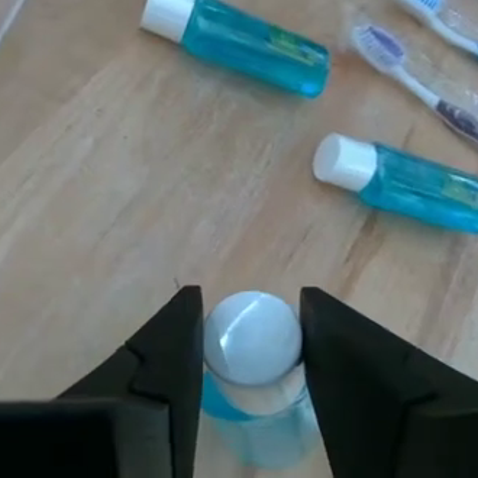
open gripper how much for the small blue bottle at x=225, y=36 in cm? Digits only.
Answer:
2.5
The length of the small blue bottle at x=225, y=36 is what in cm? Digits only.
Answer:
8.9
